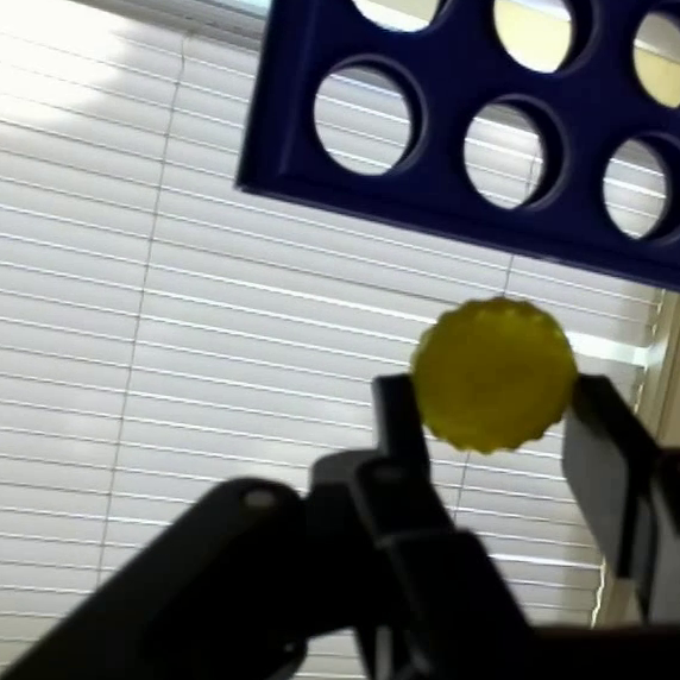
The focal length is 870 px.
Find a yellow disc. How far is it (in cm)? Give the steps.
Location: (495, 367)
Edges: (415, 393), (572, 355)
Apparent size = √((572 - 415)² + (393 - 355)²) = 162 px
Actual size ≈ 2.9 cm
Distance from the camera = focal length × actual size / apparent size = 870 × 2.9 / 162 = 15.6 cm
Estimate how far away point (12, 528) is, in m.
0.70
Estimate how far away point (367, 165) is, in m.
0.76
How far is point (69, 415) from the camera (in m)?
0.71
